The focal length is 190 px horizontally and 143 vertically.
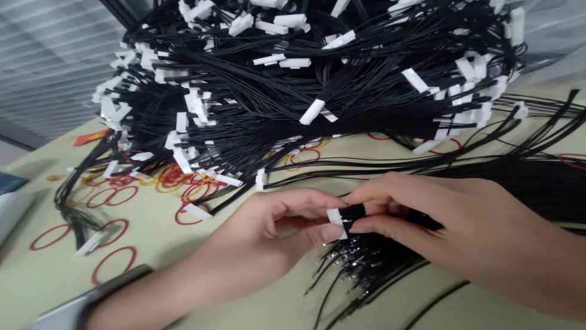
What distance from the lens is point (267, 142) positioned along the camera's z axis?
8.60 inches

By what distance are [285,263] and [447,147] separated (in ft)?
0.695

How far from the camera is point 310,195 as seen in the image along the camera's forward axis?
0.139 meters

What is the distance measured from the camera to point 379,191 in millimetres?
95

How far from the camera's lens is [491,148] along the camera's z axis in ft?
0.570

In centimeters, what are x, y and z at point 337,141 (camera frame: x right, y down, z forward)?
(6.0, -4.2, 24.4)

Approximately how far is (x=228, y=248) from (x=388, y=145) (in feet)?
0.661

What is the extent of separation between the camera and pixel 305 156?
237 mm

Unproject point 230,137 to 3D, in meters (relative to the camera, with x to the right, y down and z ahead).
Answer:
(-0.066, -0.040, 0.208)

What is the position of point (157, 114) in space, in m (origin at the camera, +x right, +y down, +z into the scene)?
(-0.197, -0.100, 0.290)

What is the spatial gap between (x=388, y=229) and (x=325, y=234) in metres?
0.042

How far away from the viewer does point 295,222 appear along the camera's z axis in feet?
0.544

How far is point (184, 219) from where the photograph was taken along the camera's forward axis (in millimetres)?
214

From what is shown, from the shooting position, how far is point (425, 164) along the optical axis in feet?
0.594

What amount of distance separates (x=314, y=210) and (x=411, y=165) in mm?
119

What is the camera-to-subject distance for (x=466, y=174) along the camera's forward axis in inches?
5.89

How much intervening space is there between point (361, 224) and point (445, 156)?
0.141 metres
